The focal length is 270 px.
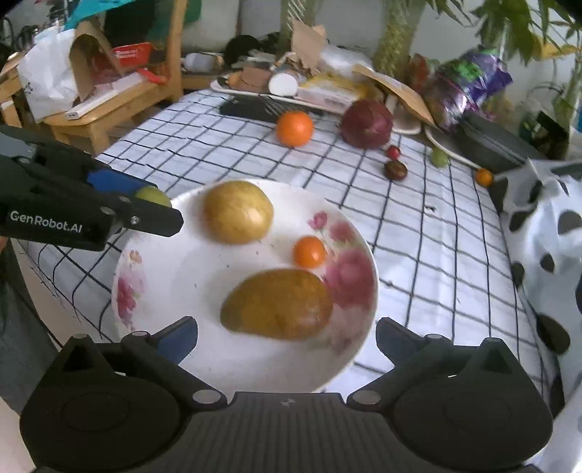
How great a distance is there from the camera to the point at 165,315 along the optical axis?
0.191 metres

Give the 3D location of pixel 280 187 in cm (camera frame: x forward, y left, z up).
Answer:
(25.0, 0.6, 6.2)

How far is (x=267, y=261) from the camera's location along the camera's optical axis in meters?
0.229

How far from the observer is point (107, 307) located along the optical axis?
0.633 ft

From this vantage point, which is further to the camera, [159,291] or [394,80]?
[394,80]

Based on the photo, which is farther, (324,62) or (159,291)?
(324,62)

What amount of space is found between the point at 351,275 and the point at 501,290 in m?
0.187

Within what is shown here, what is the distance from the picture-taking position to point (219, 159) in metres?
0.327

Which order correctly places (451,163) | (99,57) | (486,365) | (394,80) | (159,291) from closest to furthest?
(486,365), (159,291), (451,163), (394,80), (99,57)

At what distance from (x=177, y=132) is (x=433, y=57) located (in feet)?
3.057

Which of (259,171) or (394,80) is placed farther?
(394,80)

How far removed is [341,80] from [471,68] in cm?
25.9

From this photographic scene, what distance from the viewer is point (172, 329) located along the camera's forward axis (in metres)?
0.104

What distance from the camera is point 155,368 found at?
6.6 centimetres

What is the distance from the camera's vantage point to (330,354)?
6.79 inches

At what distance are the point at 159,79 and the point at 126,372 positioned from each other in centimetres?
90.5

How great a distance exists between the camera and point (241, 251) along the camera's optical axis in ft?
0.765

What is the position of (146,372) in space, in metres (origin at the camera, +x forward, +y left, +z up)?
(0.067, 0.041, -0.035)

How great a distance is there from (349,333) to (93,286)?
0.223m

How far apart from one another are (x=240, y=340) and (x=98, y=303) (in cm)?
13.4

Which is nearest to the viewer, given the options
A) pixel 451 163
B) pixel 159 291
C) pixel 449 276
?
pixel 159 291

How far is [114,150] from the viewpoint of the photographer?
34.0cm

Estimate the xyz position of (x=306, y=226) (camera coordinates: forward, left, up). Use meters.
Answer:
(0.247, -0.017, 0.025)
